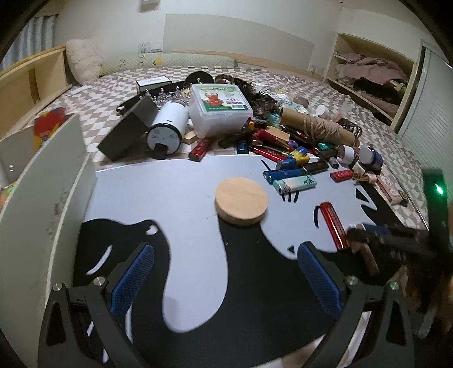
> Taking horizontal pixel position as a number rising toward the right, does the white cylinder at (167, 127) score higher than the round cork lid at (241, 200)?
a. yes b. no
b. no
> If the picture were gradually cropped from its right side, which of the round cork lid at (241, 200) or the white cylinder at (167, 127) would survive longer?
a. the round cork lid b. the white cylinder
b. the white cylinder
